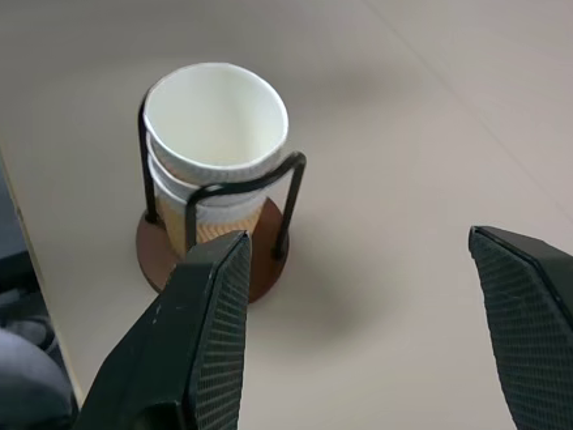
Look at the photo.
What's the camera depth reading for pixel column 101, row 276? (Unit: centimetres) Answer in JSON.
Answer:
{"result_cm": 33.9}
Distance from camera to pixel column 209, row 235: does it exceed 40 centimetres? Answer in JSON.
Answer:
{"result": false}
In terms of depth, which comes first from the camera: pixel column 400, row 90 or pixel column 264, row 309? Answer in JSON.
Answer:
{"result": "pixel column 264, row 309"}
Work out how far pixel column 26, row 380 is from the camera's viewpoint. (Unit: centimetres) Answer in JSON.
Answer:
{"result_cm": 57.5}
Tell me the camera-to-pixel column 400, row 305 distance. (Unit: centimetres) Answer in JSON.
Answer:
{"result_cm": 36.5}
